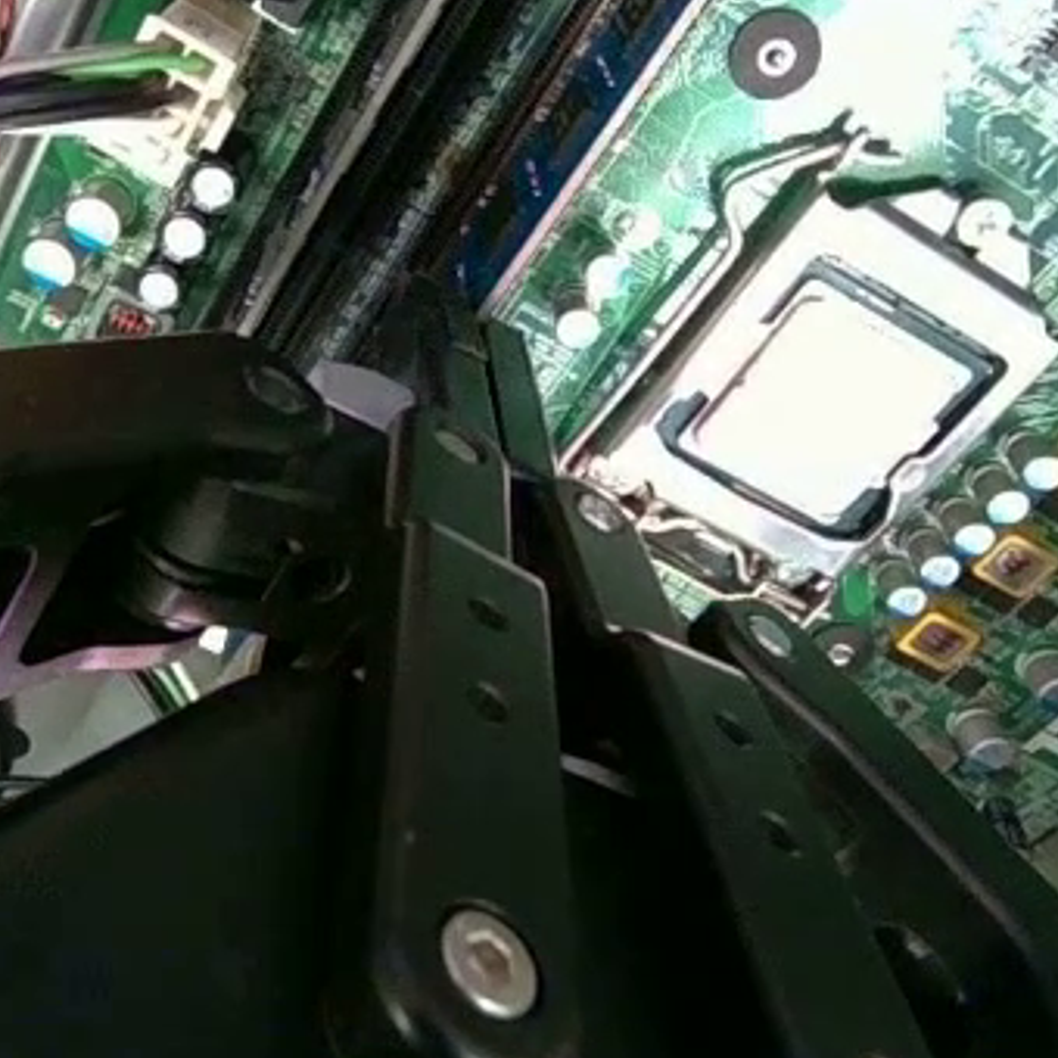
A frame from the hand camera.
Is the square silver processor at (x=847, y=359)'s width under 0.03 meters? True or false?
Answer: false
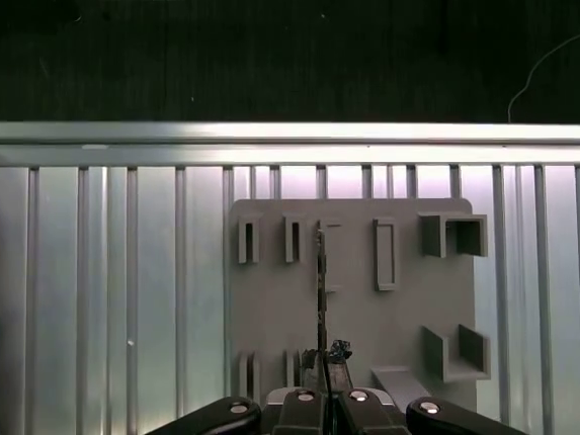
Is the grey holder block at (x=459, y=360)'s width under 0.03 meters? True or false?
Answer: false
